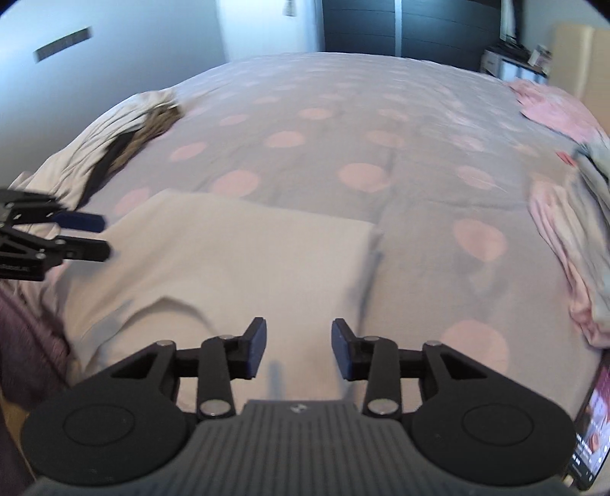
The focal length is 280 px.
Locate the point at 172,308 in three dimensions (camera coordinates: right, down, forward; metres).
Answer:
(-0.120, 0.046, 0.235)

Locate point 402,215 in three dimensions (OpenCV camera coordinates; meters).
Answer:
(0.111, -0.048, 0.309)

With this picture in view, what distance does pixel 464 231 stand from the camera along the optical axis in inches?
11.24

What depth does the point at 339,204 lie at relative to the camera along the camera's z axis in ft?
1.08

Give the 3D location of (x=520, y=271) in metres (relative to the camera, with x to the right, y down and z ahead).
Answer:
(0.232, 0.015, 0.242)

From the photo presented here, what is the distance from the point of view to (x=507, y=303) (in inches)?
8.69

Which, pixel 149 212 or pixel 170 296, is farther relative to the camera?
pixel 149 212

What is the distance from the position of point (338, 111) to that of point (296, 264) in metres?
0.44

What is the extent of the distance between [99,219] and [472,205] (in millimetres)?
421

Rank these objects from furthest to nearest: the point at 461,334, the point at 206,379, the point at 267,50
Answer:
the point at 267,50, the point at 461,334, the point at 206,379

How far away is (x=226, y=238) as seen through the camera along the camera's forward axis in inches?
10.46

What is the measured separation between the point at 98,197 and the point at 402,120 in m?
0.60

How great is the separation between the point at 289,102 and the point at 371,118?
0.702ft

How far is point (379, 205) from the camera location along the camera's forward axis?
1.059 feet

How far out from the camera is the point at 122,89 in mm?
1316

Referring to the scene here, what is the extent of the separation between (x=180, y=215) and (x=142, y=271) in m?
0.07

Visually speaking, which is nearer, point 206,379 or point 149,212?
point 206,379

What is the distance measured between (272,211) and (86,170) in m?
0.42

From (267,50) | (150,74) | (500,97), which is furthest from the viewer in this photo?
(267,50)

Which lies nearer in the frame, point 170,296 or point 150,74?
point 170,296

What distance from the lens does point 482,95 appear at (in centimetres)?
70.3

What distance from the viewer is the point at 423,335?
0.704 feet

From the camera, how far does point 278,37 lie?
1882mm
